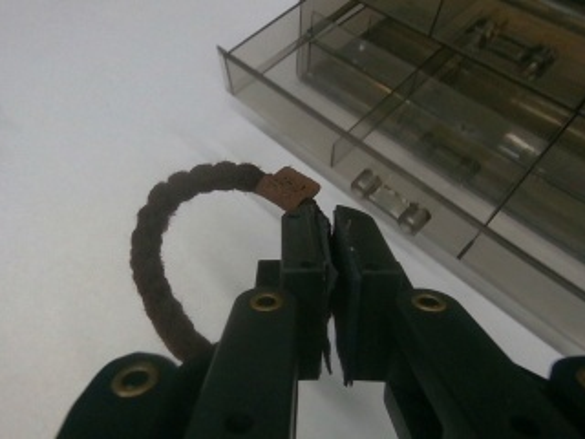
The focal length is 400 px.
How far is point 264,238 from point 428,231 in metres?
0.085

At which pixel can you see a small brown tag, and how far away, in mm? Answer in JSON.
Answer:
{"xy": [291, 183], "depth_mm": 104}

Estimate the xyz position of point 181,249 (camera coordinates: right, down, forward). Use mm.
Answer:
(-59, 16, 210)

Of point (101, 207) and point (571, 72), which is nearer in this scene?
point (571, 72)

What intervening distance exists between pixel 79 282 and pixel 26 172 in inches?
3.38

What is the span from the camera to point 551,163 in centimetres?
18.4

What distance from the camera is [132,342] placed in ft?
0.606

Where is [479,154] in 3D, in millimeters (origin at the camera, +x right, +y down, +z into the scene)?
(99, -34, 211)

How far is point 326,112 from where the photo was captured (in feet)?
0.861

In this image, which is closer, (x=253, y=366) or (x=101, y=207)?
(x=253, y=366)

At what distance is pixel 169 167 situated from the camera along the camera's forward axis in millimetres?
237

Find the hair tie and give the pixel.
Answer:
[154,266]

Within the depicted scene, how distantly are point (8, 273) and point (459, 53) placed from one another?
246 mm

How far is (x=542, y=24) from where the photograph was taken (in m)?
0.153

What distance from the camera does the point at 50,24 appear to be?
0.306 metres

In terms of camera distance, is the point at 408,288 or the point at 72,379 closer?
the point at 408,288

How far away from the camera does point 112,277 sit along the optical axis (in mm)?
201

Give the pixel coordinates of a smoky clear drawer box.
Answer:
(467, 138)

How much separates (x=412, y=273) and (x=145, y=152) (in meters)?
0.171

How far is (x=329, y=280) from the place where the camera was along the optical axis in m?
0.087
